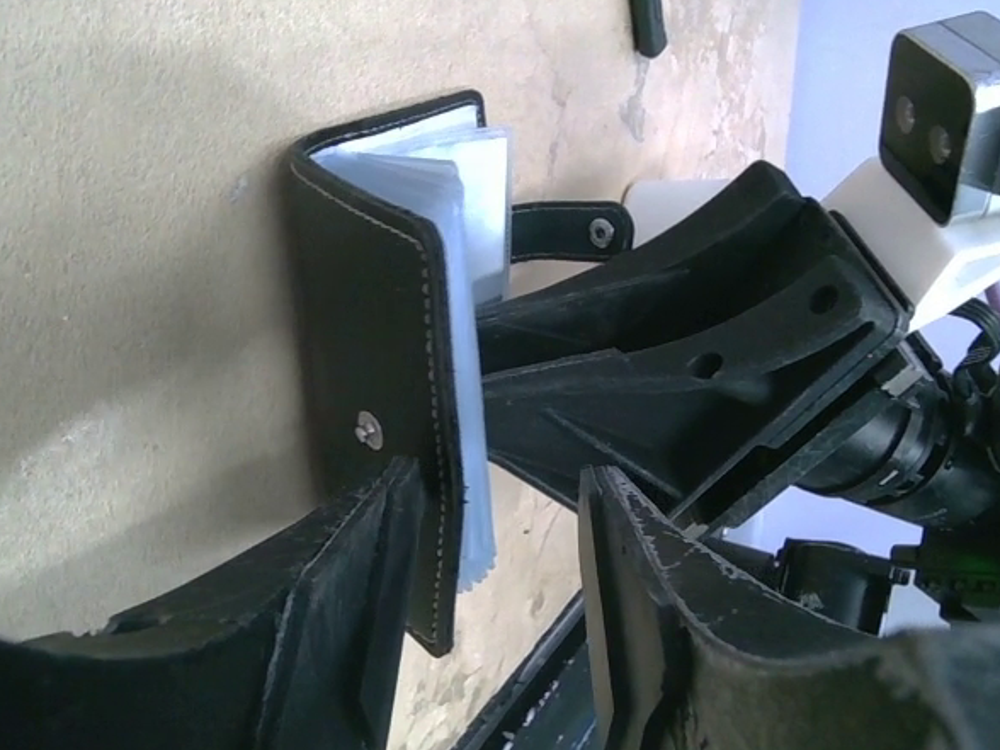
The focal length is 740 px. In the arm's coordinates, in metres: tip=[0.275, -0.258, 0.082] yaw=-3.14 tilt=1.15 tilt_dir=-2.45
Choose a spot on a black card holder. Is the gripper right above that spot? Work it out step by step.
Black card holder: at (368, 250)
Where the gripper would land: (253, 418)
Gap right in the picture ~ 0.003 m
Gap up in the picture ~ 0.043 m
Picture right, in the arm's axes = (cos(yaw), sin(yaw)) = (cos(-3.14), sin(-3.14)) = (-1.000, -0.002)
Picture up, in the arm's axes = (-sin(yaw), cos(yaw)) = (0.002, -1.000)
Move = gap right * picture right + gap up * picture up = 0.003 * (-1.000, -0.002) + 0.043 * (0.002, -1.000) = (-0.003, -0.043) m
Goal = tip + move = (0.275, -0.258) + (-0.003, -0.043) = (0.272, -0.301) m
Distance to move = sqrt((-0.003)**2 + (-0.043)**2) = 0.043 m
Lined up (within 0.02 m)? 0.043 >= 0.02, so no
